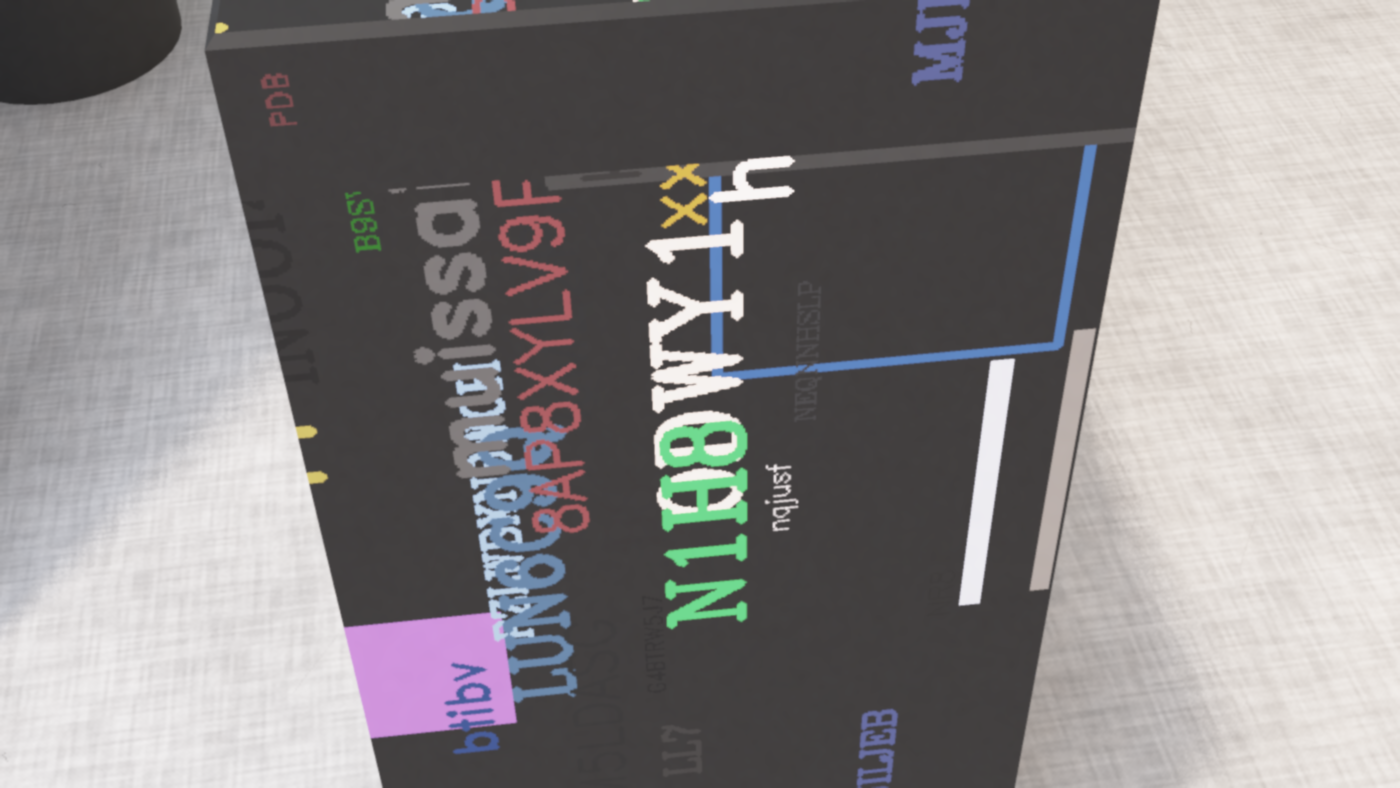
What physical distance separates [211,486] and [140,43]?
154 mm

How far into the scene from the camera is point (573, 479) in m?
0.149

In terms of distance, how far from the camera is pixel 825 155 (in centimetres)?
12.9

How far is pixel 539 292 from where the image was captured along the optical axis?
135mm

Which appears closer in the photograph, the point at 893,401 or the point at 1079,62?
the point at 1079,62

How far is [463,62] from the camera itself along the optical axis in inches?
4.74

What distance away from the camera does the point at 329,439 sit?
0.468 feet

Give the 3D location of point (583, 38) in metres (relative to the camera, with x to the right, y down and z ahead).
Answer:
(-0.008, -0.024, 0.120)

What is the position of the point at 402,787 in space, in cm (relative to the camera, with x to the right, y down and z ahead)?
(-3.0, 3.9, 17.6)

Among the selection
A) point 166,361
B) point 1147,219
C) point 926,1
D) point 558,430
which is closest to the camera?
point 926,1

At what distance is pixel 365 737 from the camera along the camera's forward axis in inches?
11.70

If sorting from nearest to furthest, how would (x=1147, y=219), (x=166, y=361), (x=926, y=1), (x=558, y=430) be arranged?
1. (x=926, y=1)
2. (x=558, y=430)
3. (x=166, y=361)
4. (x=1147, y=219)

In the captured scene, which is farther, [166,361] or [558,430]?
[166,361]

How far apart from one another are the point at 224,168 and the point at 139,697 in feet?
0.511

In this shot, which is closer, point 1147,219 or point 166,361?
point 166,361

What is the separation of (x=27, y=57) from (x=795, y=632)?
331 millimetres

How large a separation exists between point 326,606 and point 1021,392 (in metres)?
0.198

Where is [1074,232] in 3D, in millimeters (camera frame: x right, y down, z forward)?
(29, -13, 137)

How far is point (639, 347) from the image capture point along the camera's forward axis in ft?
0.459

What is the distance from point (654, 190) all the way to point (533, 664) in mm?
55

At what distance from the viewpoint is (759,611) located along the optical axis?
6.46 inches

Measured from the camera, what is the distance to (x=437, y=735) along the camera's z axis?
17.1 cm

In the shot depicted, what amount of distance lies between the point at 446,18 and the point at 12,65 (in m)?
0.350
